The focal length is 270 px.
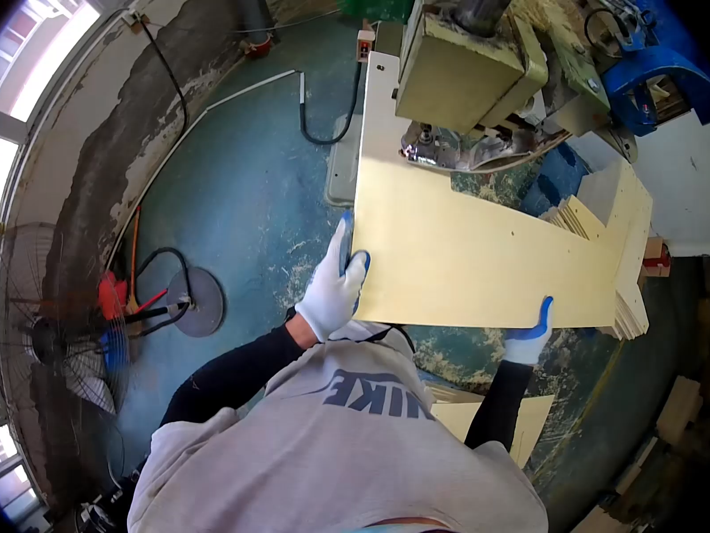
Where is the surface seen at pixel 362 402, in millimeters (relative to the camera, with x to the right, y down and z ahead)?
(8, 144, 264)

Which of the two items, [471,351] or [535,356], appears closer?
[535,356]

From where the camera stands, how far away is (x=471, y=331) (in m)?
1.468

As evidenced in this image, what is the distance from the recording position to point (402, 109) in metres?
0.239

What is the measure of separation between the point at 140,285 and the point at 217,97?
134.2 centimetres

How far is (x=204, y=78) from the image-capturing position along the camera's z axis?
1251 mm

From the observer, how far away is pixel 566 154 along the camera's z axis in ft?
4.443

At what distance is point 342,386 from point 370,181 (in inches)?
11.24

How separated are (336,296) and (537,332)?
0.388 m

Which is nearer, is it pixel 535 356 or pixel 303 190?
pixel 535 356

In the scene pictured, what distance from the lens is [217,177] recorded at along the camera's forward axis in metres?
1.386

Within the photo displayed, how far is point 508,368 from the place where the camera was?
413mm

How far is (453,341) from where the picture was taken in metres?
1.468

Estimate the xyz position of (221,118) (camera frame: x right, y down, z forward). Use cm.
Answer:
(-83.6, -94.4, 138.5)

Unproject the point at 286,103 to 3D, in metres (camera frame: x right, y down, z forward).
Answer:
(-0.414, -1.005, 1.412)

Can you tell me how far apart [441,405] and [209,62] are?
2.354 m

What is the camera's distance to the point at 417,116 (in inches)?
9.51

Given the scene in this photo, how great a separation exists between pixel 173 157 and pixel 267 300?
3.685 feet

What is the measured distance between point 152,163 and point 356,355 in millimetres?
1816

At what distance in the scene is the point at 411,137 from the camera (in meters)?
0.343

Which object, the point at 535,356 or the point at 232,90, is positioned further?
the point at 232,90
